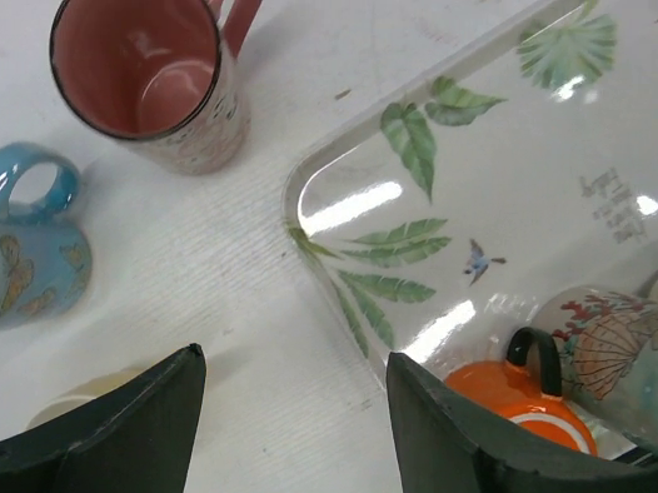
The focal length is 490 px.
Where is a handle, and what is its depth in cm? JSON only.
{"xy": [9, 162], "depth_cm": 26.9}
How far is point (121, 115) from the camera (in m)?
0.316
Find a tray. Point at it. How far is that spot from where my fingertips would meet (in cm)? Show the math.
Where the fingertips would meet: at (292, 361), depth ≈ 14.9 cm
Tray: at (538, 167), depth ≈ 35.1 cm
Forward = object depth − fingertip depth = 35.1 − 14.9 = 20.2 cm
Right of the fingertips ≈ 17.0 cm
Down from the fingertips ≈ -11.6 cm
Distance = √(forward² + right² + down²) = √(20.2² + 17.0² + (-11.6)²) = 28.8 cm
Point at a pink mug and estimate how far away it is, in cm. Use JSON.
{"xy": [143, 68], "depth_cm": 32.8}
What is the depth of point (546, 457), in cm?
7.1
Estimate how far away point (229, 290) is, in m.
0.371
